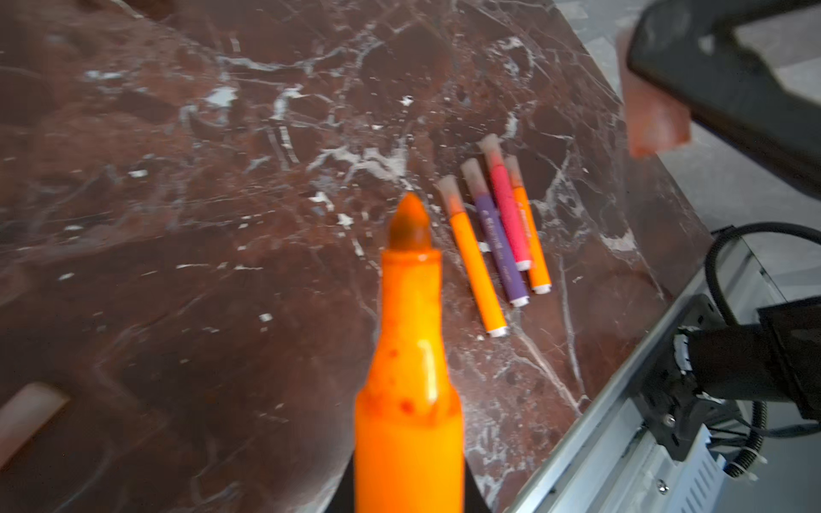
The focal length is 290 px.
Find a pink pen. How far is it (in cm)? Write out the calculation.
Position in the image: (503, 191)
Opposite edges: (486, 136), (526, 270)
Size in the image = sqrt((526 - 486)^2 + (270 - 136)^2) = 140 px
Real size: about 13.6 cm
Distance = focal length * real size / size in the image = 290 * 13.6 / 140 = 28.2 cm
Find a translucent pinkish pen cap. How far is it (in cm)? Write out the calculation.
Position in the image: (471, 172)
Opposite edges: (467, 160), (481, 195)
Size in the image = sqrt((481 - 467)^2 + (195 - 160)^2) = 38 px
Real size: about 3.5 cm
Distance = focal length * real size / size in the image = 290 * 3.5 / 38 = 26.7 cm
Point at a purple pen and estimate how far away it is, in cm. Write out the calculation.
Position in the image: (488, 216)
Opposite edges: (467, 160), (521, 306)
Size in the image = sqrt((521 - 467)^2 + (306 - 160)^2) = 156 px
Real size: about 13.5 cm
Distance = focal length * real size / size in the image = 290 * 13.5 / 156 = 25.1 cm
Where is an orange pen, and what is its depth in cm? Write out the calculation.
Position in the image: (463, 230)
Opposite edges: (443, 177), (499, 336)
Size in the image = sqrt((499 - 443)^2 + (336 - 177)^2) = 169 px
Real size: about 13.5 cm
Distance = focal length * real size / size in the image = 290 * 13.5 / 169 = 23.2 cm
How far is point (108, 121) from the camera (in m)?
0.181
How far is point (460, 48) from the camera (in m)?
0.351
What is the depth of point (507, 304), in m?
0.250
